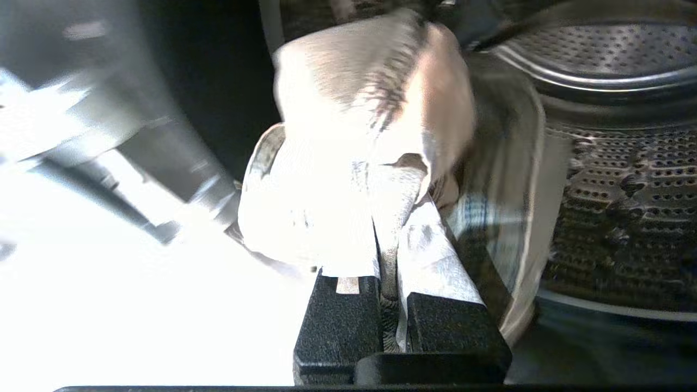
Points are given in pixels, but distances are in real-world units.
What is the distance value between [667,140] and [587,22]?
213 millimetres

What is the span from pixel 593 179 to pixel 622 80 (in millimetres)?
189

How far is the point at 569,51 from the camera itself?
0.582 m

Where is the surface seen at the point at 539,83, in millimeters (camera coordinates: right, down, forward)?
(335, -198, 609)

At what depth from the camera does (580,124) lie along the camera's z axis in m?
0.569

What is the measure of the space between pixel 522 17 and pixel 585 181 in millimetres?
290

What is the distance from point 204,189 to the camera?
36.0cm

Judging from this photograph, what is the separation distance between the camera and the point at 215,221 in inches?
15.09

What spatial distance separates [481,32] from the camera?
1.990 ft

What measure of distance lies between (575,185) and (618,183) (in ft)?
0.164

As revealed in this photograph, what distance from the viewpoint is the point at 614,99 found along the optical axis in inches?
22.18

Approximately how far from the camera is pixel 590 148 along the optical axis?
54.1cm

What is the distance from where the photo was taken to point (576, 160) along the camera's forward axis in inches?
20.98

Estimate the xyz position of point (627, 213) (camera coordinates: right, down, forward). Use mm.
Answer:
(344, 22, 427)

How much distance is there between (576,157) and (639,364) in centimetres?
35.2

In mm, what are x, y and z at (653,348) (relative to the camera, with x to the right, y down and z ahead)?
(241, 120, 273)

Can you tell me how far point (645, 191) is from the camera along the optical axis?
1.470 ft
